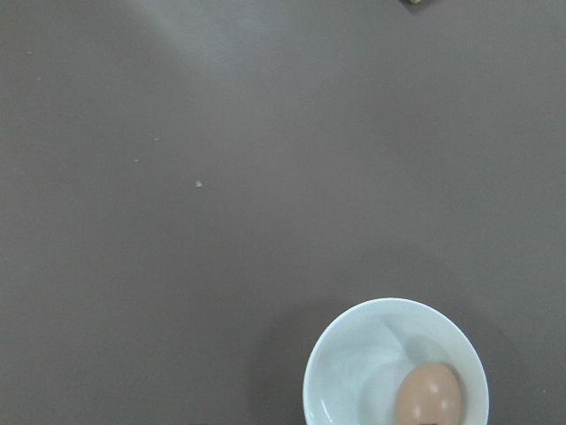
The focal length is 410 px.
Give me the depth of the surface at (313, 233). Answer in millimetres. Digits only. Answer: 304
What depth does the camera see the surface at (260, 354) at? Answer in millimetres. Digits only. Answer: 281
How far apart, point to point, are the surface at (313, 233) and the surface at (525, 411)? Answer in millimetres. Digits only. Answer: 193
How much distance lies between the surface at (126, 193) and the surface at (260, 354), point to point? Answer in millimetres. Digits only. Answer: 150
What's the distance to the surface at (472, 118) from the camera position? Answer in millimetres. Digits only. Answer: 337
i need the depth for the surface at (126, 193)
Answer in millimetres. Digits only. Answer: 300
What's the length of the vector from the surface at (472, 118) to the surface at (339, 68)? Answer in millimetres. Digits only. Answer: 117
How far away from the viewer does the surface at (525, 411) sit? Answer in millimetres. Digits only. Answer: 285
